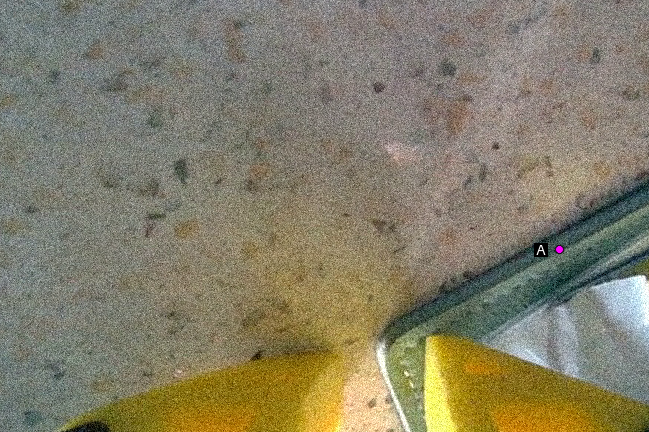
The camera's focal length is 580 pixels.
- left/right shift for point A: right 3 centimeters
